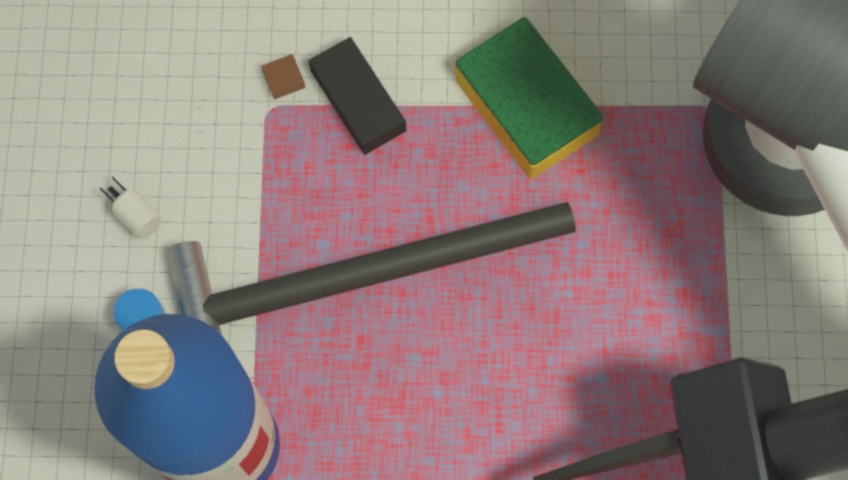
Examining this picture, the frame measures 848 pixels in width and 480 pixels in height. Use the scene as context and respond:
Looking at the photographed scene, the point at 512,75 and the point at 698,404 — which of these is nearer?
the point at 698,404

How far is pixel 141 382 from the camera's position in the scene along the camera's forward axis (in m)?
0.805

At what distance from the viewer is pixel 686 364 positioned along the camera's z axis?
1122 millimetres

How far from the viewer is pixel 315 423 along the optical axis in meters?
1.111

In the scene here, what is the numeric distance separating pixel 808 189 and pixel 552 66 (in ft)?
0.716

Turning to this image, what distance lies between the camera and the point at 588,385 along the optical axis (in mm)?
1118

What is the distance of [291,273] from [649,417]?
293 mm

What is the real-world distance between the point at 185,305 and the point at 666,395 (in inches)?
14.60

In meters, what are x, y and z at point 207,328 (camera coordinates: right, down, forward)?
(-0.131, 0.053, 0.888)

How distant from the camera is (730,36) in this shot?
0.771 metres

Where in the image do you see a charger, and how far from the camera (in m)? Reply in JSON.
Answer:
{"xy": [134, 211], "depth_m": 1.129}

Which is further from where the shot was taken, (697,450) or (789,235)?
(789,235)

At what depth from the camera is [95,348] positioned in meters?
1.130

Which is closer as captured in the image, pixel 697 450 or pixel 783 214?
pixel 697 450

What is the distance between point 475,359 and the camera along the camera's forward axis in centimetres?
112.4

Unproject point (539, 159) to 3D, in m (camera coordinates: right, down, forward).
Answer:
(0.089, -0.062, 1.130)

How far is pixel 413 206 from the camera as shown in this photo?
1161 mm

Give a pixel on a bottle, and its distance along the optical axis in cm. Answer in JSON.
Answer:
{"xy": [185, 402], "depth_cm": 84.5}

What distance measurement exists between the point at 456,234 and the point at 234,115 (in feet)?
0.688
